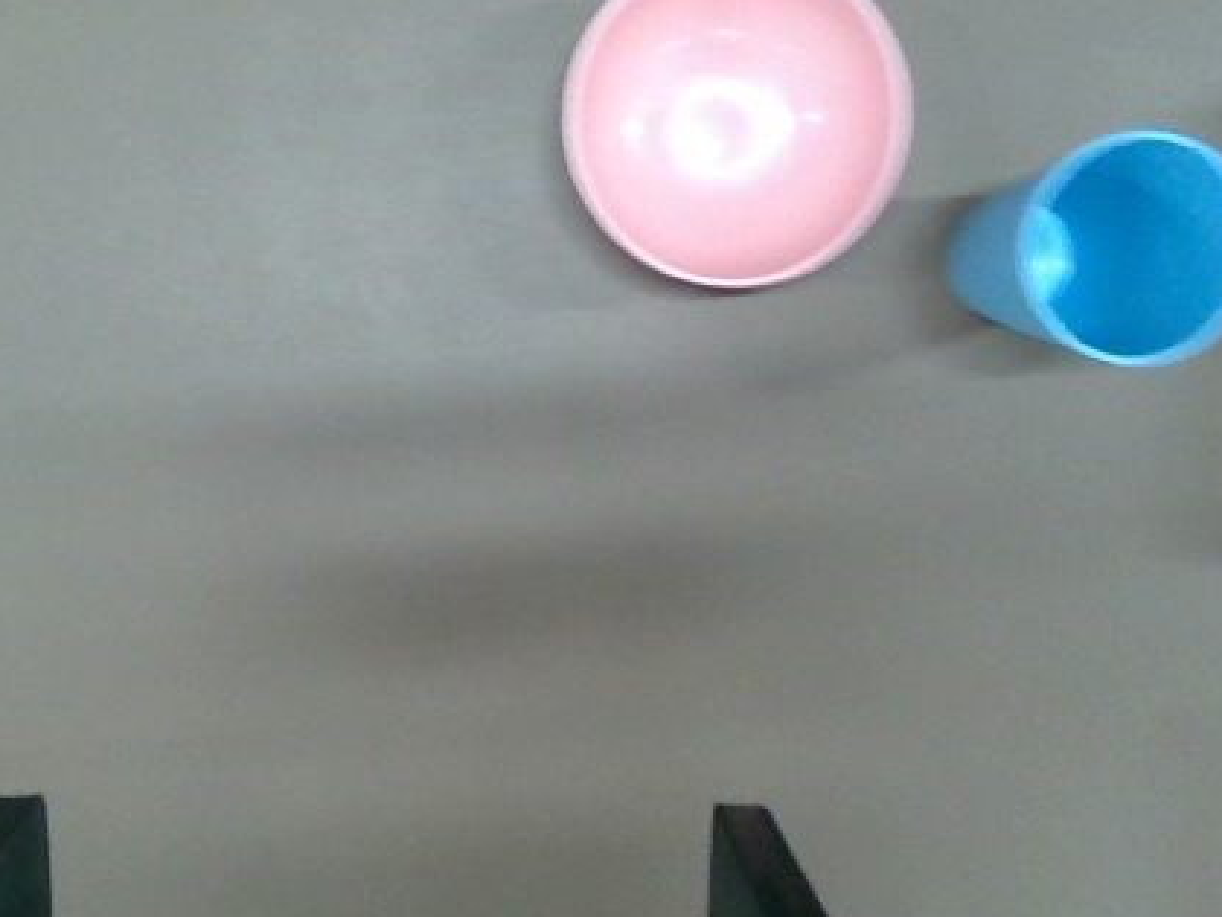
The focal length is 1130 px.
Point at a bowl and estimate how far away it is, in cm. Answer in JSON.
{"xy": [737, 80], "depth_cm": 48.4}
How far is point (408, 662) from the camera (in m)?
0.531
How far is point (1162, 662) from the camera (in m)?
0.523
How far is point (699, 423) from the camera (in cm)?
51.6
